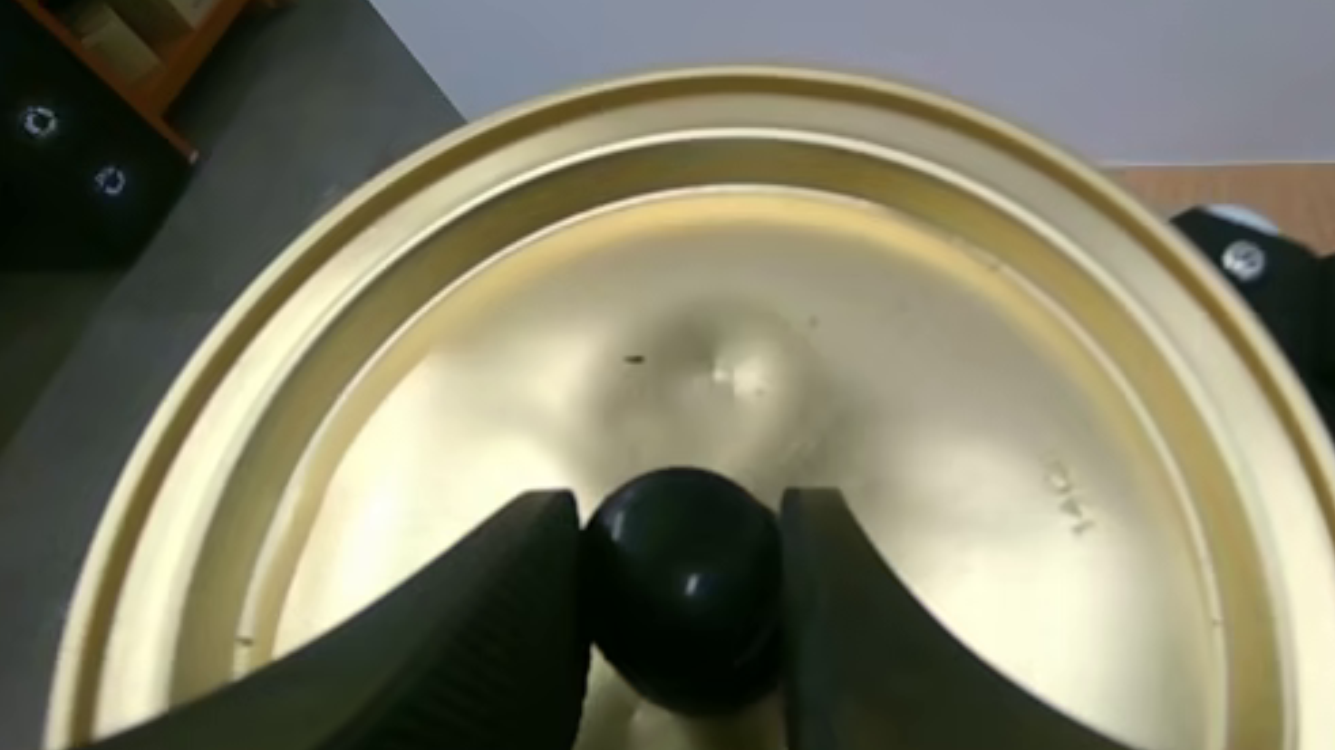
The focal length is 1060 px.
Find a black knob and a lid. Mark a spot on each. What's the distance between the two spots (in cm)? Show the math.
Black knob: pixel (683, 561), depth ≈ 11.5 cm
Lid: pixel (781, 281), depth ≈ 16.1 cm
Offset in the image plane ≈ 3.1 cm
Depth offset = 16.1 − 11.5 = 4.6 cm
Distance = √(offset in the image plane² + depth offset²) = √(3.1² + 4.6²) = 5.5 cm
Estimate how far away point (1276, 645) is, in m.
0.13
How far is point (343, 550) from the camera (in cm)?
15.5
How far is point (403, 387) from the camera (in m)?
0.16
